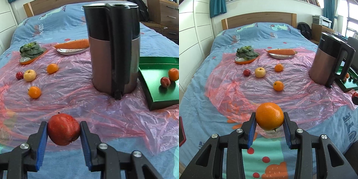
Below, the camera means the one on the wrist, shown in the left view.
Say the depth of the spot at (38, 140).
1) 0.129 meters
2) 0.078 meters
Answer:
2
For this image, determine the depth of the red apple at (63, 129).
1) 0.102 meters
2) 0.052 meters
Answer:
1
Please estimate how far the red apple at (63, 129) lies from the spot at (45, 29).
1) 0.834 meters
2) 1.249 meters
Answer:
2
